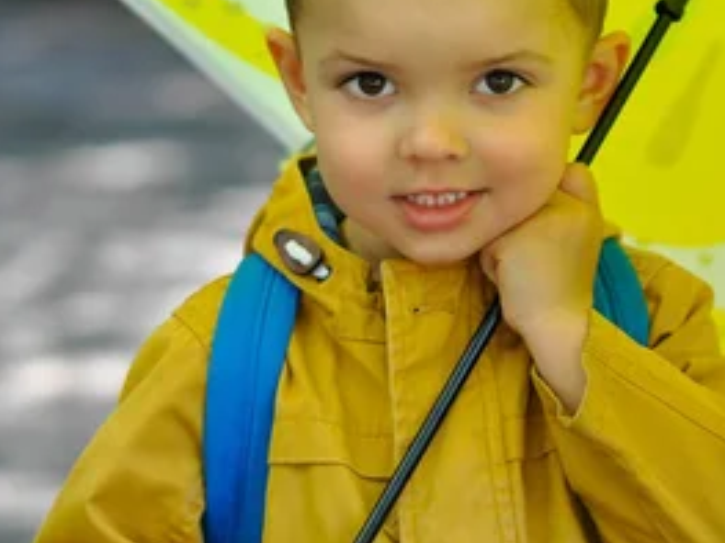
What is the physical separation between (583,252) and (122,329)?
4.57 metres

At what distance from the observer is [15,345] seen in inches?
269

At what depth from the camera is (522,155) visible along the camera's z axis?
7.75ft

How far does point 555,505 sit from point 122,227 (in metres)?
5.61

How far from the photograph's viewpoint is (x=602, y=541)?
2.47 m

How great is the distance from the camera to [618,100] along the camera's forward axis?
2.66m

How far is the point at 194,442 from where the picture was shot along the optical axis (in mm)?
2444

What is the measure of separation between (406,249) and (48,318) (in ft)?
15.7

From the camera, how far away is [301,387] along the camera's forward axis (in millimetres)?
2446

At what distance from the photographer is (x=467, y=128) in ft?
7.64

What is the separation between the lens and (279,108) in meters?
3.23

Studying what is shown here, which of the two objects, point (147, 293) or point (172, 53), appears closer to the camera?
point (147, 293)

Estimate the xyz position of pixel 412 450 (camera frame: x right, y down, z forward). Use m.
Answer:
(0.04, 0.16, 2.38)

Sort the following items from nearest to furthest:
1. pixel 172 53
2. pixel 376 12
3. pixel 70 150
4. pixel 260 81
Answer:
1. pixel 376 12
2. pixel 260 81
3. pixel 70 150
4. pixel 172 53

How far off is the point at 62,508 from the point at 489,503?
0.39 m

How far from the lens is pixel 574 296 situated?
241 cm

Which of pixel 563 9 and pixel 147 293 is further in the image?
pixel 147 293

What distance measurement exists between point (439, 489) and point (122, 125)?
23.6ft

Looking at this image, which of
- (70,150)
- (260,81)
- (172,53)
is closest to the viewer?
(260,81)

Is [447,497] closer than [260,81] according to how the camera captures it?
Yes

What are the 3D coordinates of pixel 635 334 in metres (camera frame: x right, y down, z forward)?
(0.26, 0.06, 2.51)

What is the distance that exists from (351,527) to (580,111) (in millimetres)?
451

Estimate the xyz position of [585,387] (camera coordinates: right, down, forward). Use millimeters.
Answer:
(199, 103, 2367)
